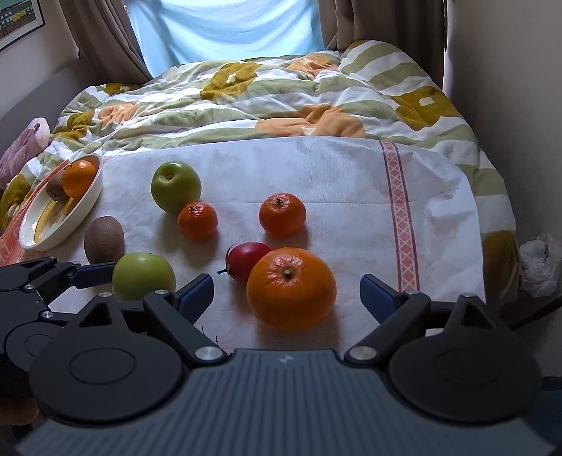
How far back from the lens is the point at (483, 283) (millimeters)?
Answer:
117 millimeters
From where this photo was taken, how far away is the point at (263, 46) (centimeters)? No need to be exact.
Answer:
128 centimeters
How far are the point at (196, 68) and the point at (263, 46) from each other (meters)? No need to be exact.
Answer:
0.47 meters
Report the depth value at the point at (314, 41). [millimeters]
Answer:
1222 millimeters
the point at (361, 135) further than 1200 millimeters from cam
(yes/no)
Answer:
No
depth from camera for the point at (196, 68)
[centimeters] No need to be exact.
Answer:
105 centimeters
